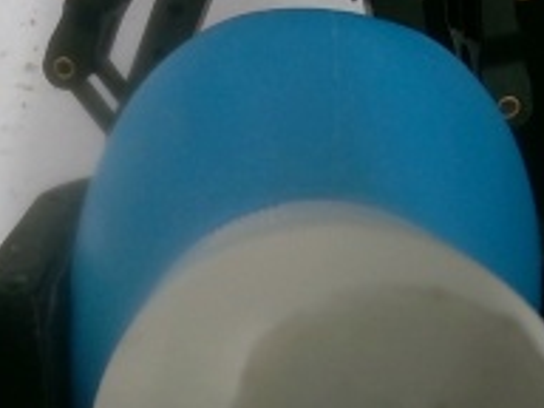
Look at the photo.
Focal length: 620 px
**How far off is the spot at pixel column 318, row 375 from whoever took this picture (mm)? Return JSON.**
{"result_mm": 54}

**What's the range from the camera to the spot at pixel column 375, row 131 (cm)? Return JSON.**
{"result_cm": 7.5}

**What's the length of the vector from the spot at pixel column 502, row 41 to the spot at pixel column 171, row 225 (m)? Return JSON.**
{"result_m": 0.126}

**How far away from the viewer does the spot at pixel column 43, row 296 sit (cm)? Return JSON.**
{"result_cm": 7.4}

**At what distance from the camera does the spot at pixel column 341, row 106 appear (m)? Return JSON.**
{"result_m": 0.075}

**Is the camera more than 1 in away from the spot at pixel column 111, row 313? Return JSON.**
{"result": true}

